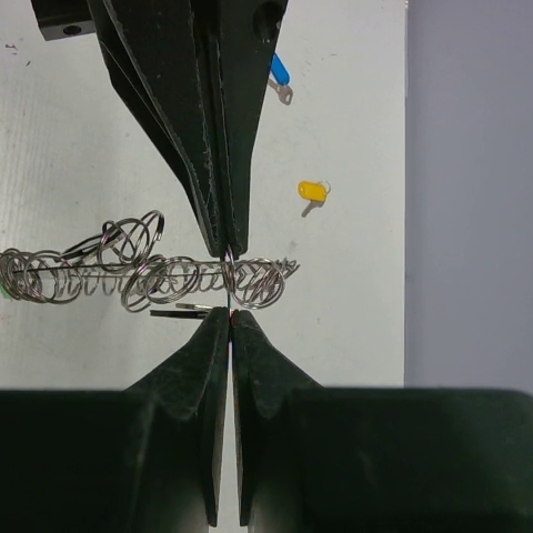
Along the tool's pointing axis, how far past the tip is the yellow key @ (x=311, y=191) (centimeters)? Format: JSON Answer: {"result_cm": 36.0}
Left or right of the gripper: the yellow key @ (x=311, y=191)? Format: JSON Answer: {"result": "right"}
